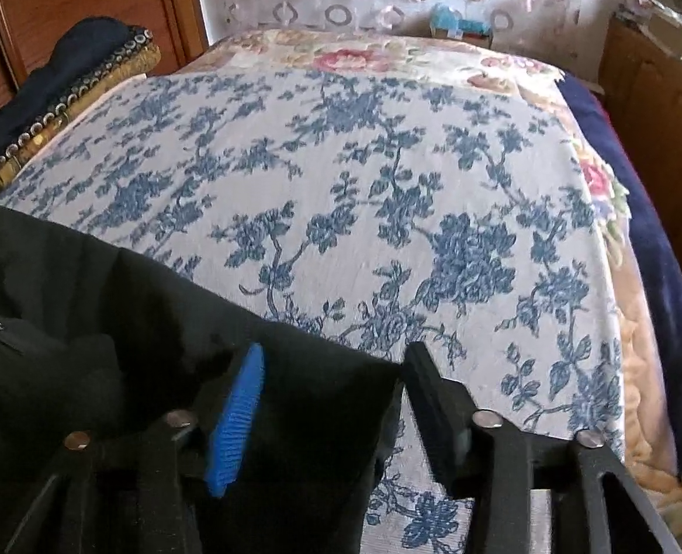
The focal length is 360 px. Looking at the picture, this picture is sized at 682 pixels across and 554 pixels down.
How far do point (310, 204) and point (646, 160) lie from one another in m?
1.592

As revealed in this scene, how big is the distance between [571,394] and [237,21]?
2377 millimetres

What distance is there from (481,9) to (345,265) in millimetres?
1928

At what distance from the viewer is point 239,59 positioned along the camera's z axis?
3.478ft

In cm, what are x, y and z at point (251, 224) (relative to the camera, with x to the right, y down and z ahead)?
(-6.0, -3.5, 24.0)

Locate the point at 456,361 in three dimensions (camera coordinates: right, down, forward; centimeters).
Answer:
(5.8, 4.3, 17.6)

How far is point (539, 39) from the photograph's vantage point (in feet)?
4.578

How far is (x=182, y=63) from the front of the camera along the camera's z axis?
115.6cm

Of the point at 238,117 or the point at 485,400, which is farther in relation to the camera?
the point at 238,117

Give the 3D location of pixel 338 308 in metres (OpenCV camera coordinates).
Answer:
(-0.002, 0.017, 0.198)

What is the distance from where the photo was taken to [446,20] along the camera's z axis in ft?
4.688

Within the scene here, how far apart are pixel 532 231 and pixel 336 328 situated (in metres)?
0.148

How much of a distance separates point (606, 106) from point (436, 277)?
194.4cm

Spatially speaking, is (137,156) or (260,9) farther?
(260,9)

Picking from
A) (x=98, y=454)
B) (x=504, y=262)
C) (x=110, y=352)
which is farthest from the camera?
(x=504, y=262)

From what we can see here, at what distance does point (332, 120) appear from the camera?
313 mm

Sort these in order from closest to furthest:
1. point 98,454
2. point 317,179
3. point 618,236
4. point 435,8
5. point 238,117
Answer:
point 98,454
point 317,179
point 238,117
point 618,236
point 435,8

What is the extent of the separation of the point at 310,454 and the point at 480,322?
0.373ft

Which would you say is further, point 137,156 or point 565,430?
point 137,156

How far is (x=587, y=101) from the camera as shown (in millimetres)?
852

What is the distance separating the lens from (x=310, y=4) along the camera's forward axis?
161.0cm

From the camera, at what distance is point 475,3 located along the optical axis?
138.6cm

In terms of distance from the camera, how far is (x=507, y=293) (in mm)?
197
